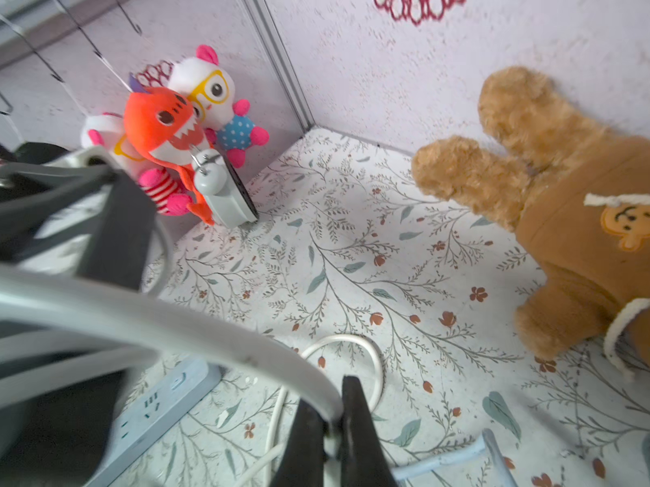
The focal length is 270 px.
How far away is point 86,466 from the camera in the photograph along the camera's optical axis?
0.306 feet

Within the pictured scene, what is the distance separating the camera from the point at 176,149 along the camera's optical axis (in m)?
0.451

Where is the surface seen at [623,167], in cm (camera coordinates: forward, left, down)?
(19.9, -22.8, -5.4)

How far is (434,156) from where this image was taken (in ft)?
0.874

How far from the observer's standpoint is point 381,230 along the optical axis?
38.6 centimetres

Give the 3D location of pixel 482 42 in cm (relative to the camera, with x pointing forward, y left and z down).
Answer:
(29.5, -17.7, -21.1)

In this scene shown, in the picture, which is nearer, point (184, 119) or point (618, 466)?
point (618, 466)

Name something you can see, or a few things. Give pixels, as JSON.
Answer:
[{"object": "cord", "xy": [182, 325]}]

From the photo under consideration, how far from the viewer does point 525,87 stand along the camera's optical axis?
251mm

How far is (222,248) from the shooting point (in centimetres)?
51.0

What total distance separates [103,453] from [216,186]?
1.187 ft

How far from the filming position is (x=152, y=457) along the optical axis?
1.050 ft

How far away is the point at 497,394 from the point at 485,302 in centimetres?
8.0

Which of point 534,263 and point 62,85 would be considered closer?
point 534,263

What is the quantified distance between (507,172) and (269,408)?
1.079 feet

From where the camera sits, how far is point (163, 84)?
53.0cm

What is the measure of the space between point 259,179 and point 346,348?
42.8cm

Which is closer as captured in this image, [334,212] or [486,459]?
[486,459]
